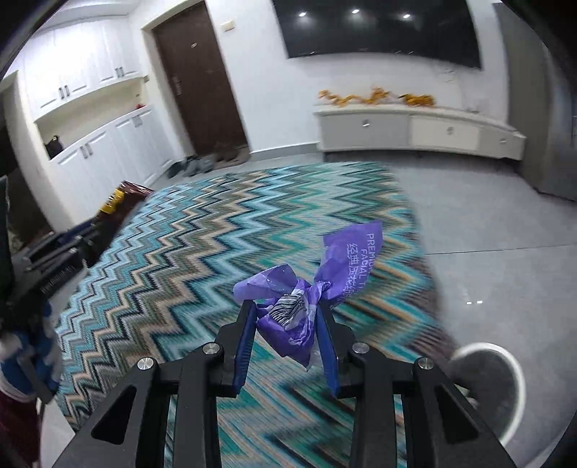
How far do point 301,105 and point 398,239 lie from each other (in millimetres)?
1601

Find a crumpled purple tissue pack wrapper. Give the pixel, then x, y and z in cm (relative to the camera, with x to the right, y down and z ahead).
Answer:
(306, 298), at (1.1, 2.5, 11.4)

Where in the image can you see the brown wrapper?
(120,199)

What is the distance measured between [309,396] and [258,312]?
9.0 centimetres

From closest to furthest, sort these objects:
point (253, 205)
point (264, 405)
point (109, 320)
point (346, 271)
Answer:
point (346, 271)
point (264, 405)
point (109, 320)
point (253, 205)

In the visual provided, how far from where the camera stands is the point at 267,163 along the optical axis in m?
1.720

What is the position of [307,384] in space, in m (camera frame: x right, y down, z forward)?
(0.017, 0.103, 0.147)

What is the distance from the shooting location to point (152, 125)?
6.057 feet

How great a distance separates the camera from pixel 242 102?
1450 millimetres

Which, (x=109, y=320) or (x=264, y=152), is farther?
(x=264, y=152)

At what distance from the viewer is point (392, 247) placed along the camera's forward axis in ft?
0.742

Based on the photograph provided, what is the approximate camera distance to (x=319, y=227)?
10.96 inches

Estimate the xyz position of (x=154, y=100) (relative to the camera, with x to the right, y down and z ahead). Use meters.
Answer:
(-1.462, -1.697, 1.743)

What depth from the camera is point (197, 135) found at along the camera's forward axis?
226.8 cm

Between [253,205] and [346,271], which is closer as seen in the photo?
[346,271]

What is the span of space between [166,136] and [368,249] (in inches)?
109.89

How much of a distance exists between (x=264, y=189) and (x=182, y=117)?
2.567m

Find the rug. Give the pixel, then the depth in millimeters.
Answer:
(202, 244), 310 millimeters

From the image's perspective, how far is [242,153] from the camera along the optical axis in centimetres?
208.4

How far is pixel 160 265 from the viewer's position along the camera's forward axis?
299 mm
